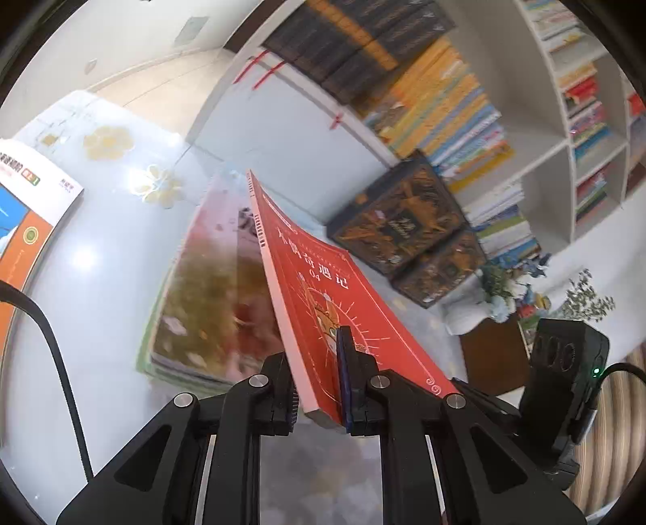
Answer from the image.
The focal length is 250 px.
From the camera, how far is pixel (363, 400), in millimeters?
~73 mm
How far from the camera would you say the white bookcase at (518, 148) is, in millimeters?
~357 mm
